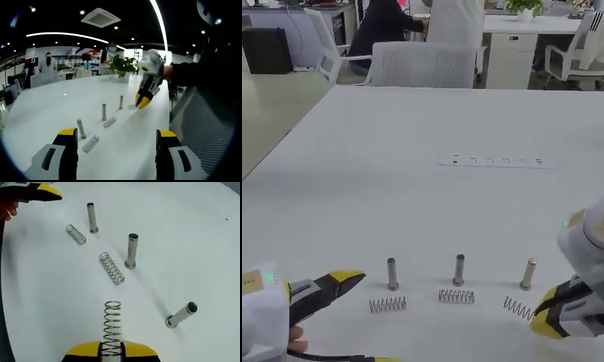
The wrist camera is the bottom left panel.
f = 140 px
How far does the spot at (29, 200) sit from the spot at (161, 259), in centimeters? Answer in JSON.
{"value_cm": 24.8}
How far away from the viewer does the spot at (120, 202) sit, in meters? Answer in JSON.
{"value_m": 0.328}
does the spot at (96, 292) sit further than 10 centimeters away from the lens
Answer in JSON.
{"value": true}
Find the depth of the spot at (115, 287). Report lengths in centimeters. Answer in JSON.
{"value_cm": 19.6}
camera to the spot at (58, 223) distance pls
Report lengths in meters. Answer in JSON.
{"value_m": 0.278}
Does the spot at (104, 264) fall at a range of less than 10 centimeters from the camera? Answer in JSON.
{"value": false}
